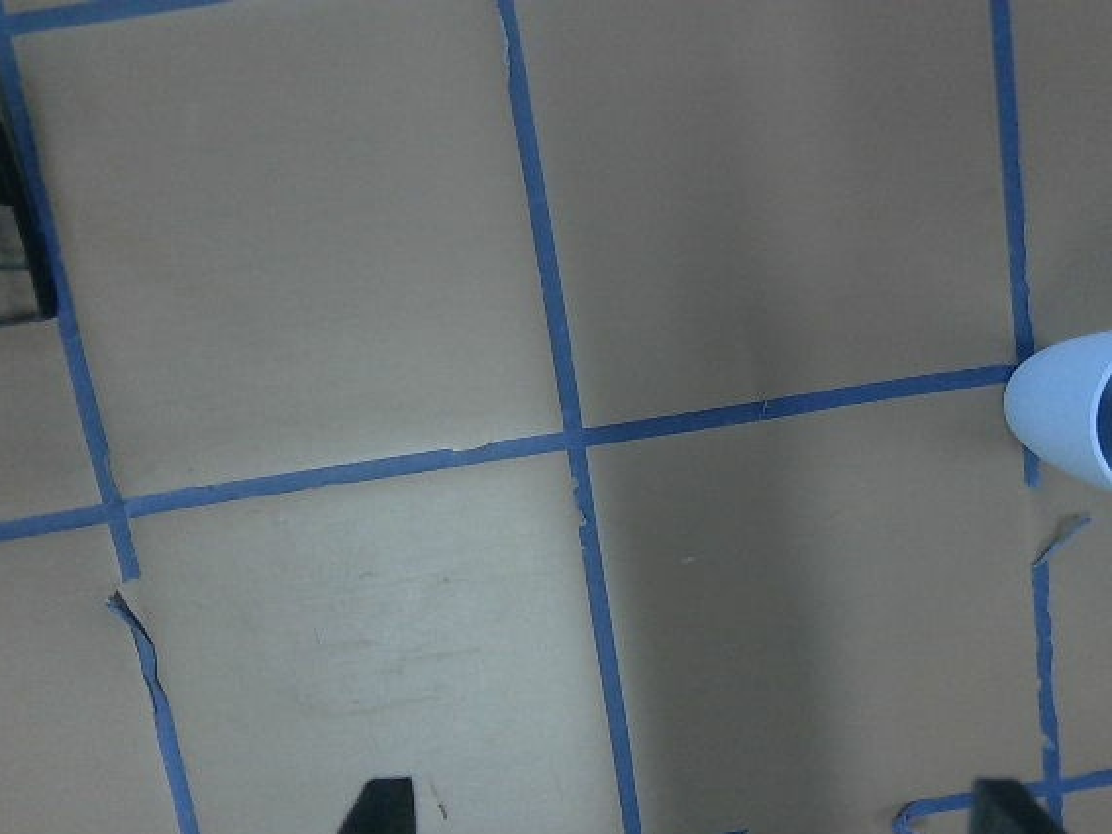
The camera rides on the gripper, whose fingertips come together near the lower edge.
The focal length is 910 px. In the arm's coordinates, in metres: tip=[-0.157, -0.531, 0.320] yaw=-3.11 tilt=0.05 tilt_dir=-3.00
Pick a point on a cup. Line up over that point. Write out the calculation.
Cup: at (1060, 411)
Spot straight below the gripper: (613, 518)
Gap right in the image ≈ 0.199 m
Gap up in the image ≈ 0.055 m
Image right, in the arm's axes = (cos(yaw), sin(yaw)) = (cos(-3.11), sin(-3.11)) = (-1.000, -0.032)
Image up, in the arm's axes = (-sin(yaw), cos(yaw)) = (0.032, -1.000)
Move = gap right * image right + gap up * image up = 0.199 * (-1.000, -0.032) + 0.055 * (0.032, -1.000) = (-0.197, -0.061) m
Goal = tip + move = (-0.157, -0.531) + (-0.197, -0.061) = (-0.354, -0.592) m
Length of the move = sqrt((-0.197)^2 + (-0.061)^2) = 0.206 m
Lined up already (within 0.02 m)? 0.206 >= 0.02, so no
